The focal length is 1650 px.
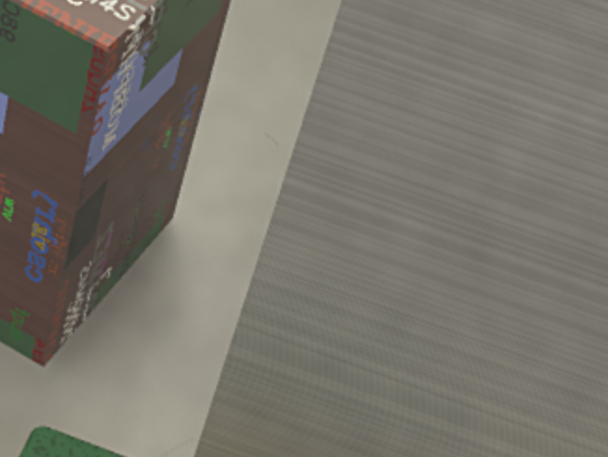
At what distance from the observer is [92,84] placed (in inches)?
15.43

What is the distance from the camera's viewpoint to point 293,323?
409 mm

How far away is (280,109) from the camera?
1.859ft

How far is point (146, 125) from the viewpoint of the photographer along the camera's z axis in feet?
1.446

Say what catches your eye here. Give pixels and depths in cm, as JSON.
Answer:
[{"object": "box", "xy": [36, 77], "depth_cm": 39.9}]
